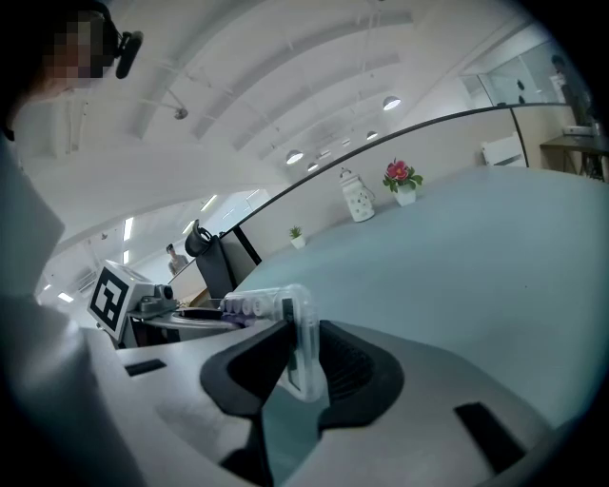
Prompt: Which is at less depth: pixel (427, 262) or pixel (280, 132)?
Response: pixel (427, 262)

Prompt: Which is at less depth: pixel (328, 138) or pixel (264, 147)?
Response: pixel (264, 147)

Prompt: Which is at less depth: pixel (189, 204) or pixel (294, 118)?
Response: pixel (294, 118)

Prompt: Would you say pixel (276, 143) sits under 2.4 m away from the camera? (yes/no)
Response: no

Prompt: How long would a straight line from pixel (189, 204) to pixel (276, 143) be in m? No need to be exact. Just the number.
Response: 3.5

